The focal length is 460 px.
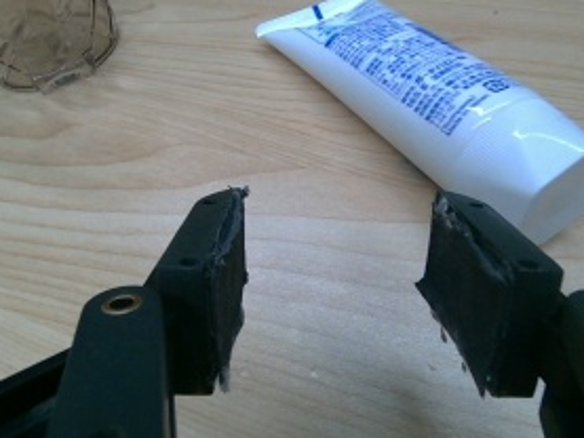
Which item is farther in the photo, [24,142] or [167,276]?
[24,142]

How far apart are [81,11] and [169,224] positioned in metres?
0.120

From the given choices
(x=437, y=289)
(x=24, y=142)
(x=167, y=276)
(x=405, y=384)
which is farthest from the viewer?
(x=24, y=142)

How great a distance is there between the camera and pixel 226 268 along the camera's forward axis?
83mm

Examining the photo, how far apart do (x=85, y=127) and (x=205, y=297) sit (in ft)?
0.537

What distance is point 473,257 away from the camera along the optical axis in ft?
0.266

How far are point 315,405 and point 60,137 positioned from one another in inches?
6.30

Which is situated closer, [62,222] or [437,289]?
[437,289]

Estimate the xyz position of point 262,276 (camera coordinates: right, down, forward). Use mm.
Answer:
(-10, 19, 152)

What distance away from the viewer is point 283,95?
0.201 m

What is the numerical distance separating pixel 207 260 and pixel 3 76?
8.10 inches

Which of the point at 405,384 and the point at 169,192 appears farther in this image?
the point at 169,192

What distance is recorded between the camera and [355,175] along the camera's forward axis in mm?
171

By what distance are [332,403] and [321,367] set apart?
0.034 ft

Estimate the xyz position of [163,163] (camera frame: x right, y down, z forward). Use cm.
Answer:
(-5.2, -2.3, 18.7)

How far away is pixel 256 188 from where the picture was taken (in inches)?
6.83

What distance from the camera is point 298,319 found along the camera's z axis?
142 millimetres

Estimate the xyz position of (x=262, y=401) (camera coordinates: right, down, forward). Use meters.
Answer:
(-0.008, 0.051, 0.130)

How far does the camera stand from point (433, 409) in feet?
0.403

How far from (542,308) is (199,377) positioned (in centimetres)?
5.6

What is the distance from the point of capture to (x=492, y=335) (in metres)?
0.075

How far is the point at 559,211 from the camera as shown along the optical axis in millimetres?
128

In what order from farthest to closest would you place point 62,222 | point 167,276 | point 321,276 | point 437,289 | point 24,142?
point 24,142
point 62,222
point 321,276
point 437,289
point 167,276
